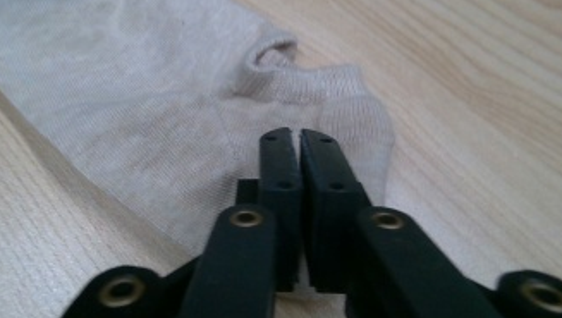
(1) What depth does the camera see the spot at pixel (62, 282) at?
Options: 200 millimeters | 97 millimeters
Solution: 97 millimeters
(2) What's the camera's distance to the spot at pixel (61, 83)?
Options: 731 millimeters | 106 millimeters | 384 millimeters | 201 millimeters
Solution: 106 millimeters
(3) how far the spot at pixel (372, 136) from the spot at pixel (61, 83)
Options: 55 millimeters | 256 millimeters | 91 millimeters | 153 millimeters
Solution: 91 millimeters
